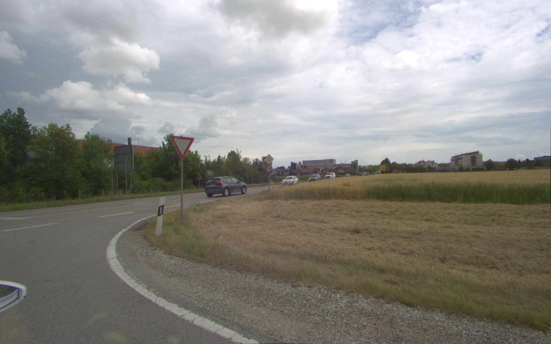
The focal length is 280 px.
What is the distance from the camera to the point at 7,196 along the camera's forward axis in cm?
2576

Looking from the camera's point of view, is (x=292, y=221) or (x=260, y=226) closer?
(x=260, y=226)

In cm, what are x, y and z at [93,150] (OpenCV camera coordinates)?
(-2247, -312, 3476)

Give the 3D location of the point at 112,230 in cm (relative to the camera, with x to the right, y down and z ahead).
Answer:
(-477, 149, 823)

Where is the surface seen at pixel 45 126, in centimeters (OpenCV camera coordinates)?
(-2297, -486, 2808)

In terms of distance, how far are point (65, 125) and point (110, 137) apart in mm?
10026

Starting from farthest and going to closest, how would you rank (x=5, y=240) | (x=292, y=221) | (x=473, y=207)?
(x=473, y=207), (x=292, y=221), (x=5, y=240)

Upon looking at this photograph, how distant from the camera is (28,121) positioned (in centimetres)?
3027

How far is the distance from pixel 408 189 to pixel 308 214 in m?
8.15

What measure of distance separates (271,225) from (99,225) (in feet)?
18.1

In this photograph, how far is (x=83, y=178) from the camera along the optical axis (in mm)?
29070

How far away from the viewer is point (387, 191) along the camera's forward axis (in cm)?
1655

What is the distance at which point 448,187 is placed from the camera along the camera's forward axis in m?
15.0

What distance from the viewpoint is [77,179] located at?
2777cm

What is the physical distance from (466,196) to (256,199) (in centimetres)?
1193

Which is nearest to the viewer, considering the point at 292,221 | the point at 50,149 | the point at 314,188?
the point at 292,221

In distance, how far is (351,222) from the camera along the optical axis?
922 centimetres

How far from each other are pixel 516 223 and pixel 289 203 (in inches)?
370

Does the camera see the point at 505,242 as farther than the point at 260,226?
No

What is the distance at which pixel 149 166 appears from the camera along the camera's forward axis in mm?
40449

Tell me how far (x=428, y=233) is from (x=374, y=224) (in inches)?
76.2

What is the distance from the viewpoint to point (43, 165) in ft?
85.8
